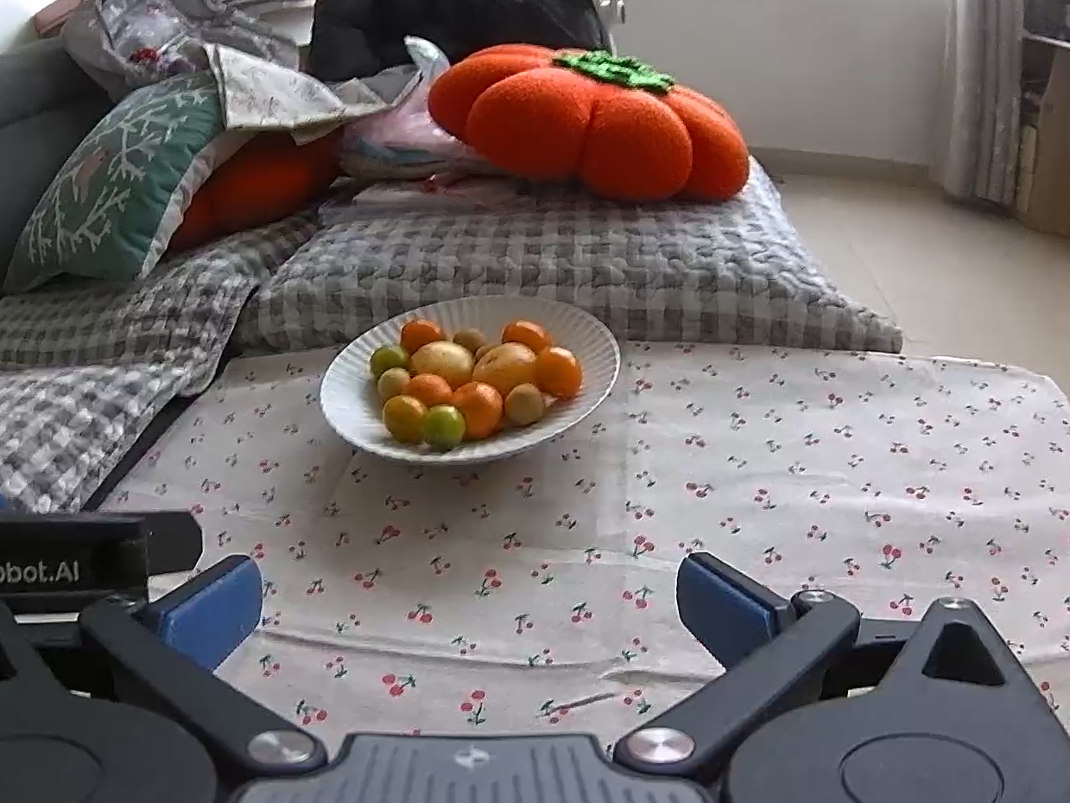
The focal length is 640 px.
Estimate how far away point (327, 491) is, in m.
0.427
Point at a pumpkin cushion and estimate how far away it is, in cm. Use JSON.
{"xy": [605, 121], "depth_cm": 56.3}
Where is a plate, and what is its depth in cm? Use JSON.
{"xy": [351, 405], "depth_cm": 45.0}
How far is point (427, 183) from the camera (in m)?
0.712
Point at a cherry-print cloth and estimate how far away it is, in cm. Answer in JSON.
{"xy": [505, 597], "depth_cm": 33.4}
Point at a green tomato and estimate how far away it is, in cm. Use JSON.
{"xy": [442, 429], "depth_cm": 39.3}
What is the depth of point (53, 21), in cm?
97.3
